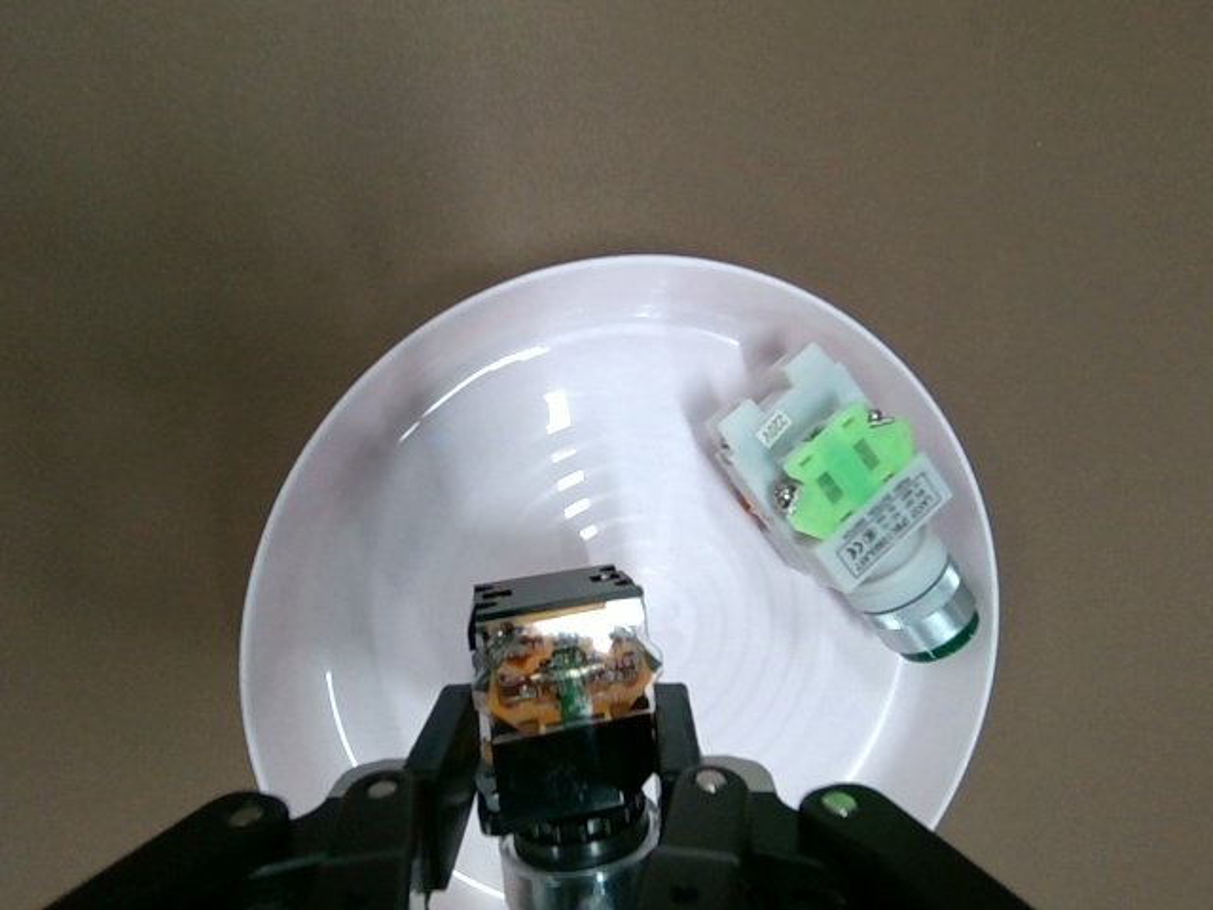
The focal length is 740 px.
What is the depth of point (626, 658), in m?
0.14
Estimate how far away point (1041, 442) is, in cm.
21.5
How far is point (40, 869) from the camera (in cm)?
16.4
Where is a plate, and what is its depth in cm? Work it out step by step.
Position in the image: (524, 436)
Edges: (266, 530), (992, 545)
Size in the image = sqrt((992 - 266)**2 + (545 - 530)**2) = 726 px
True size ~ 17.4 cm
Distance from the camera = focal length * true size / size in the image = 740 * 17.4 / 726 = 17.7 cm
